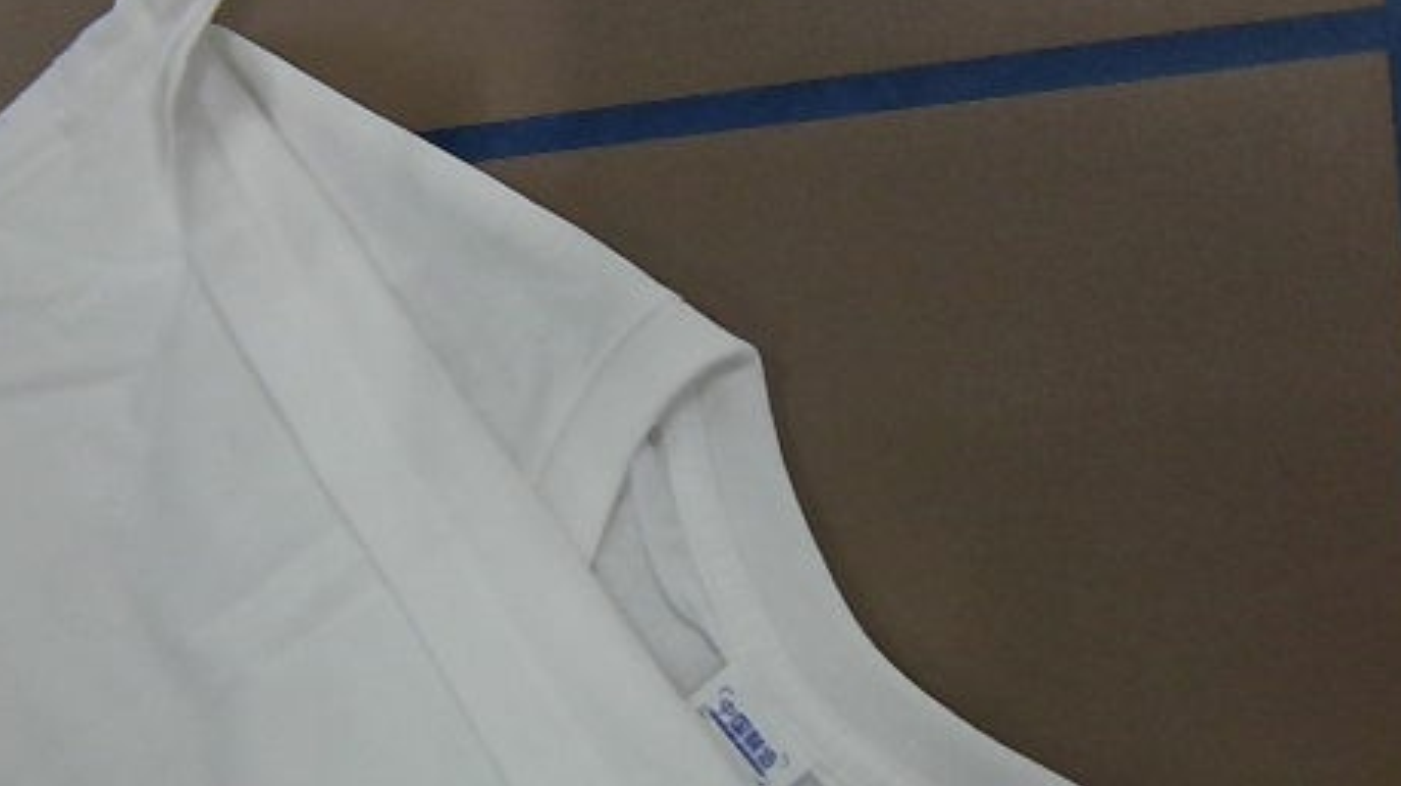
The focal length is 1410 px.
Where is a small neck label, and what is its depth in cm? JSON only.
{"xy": [744, 717], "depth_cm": 32.0}
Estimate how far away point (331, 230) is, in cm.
35.4
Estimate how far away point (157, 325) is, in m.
0.365
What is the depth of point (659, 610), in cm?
33.0
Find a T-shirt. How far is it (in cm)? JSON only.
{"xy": [310, 689], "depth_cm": 34.2}
